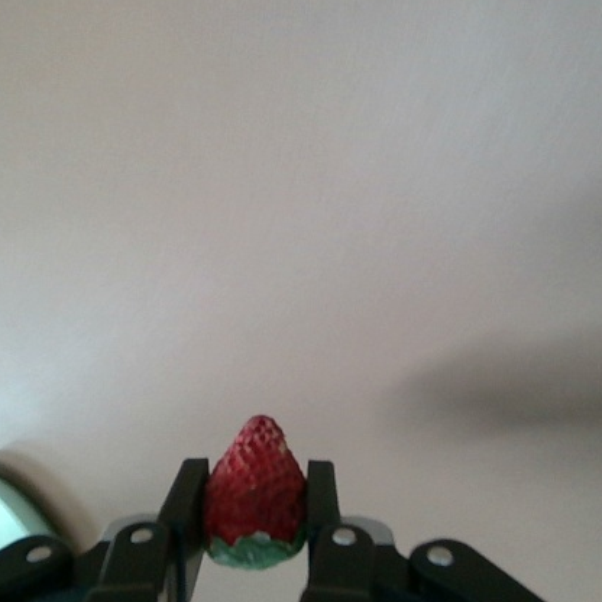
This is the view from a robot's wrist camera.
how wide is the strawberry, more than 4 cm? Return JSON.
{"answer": false}
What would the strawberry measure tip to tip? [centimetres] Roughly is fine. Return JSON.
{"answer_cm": 4}
